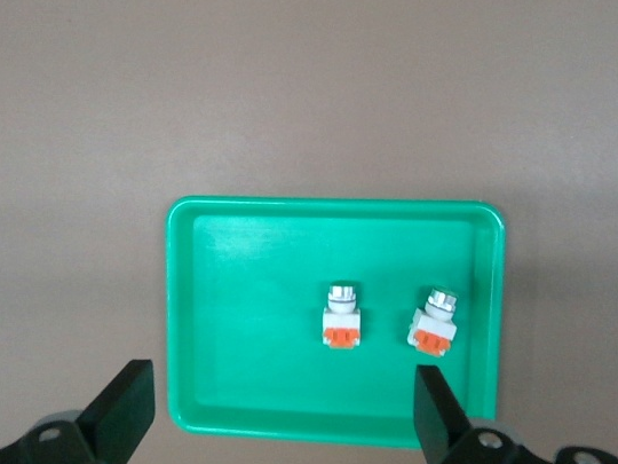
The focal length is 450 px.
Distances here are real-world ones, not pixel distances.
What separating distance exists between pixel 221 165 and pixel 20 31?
263mm

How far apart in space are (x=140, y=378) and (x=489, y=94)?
42.0 cm

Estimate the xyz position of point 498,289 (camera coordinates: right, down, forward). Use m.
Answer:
(0.184, 0.055, 0.429)

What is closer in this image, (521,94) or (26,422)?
(521,94)

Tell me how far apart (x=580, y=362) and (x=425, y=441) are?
1.344 ft

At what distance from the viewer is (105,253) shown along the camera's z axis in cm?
48.9

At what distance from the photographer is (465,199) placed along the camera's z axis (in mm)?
450

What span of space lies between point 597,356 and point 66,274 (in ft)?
1.887

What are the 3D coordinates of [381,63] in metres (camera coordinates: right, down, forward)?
(0.073, -0.170, 0.443)

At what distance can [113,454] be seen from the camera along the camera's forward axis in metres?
0.124

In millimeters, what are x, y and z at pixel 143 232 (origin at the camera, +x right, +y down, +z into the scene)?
(-180, 0, 482)

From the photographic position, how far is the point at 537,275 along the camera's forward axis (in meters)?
0.451

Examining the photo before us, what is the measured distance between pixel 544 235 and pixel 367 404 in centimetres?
25.5

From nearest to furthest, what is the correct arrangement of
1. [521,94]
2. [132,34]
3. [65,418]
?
1. [65,418]
2. [521,94]
3. [132,34]

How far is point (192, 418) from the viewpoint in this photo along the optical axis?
48.2 centimetres

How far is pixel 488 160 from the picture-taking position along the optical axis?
1.455 ft

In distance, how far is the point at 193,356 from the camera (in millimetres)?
491

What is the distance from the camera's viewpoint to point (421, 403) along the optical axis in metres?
0.141

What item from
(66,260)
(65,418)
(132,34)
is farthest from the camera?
(66,260)

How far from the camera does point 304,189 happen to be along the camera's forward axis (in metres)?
0.463

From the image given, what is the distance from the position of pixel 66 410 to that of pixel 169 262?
22.4 cm

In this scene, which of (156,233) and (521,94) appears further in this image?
(156,233)
